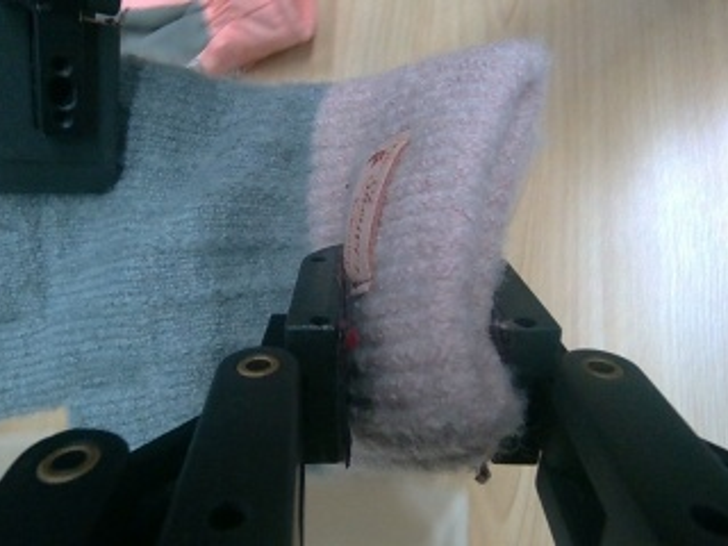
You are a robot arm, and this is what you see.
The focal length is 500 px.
Q: Find the fuzzy pale-pink cuff and give the pixel. Not visible? Then just say None.
A: 442,283
